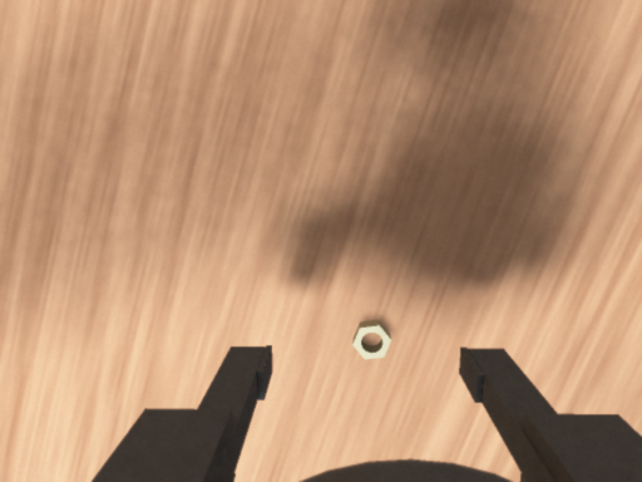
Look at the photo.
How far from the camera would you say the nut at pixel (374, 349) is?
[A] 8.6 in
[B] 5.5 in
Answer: A
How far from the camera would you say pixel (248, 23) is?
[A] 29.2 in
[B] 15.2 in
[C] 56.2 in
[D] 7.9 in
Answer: D
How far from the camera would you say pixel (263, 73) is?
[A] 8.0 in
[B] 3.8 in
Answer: A
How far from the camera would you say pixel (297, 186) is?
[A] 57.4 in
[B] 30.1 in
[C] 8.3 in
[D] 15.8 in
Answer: C
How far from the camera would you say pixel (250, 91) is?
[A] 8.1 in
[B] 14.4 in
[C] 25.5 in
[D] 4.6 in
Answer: A
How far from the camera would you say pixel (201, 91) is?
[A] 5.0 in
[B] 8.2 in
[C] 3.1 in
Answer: B
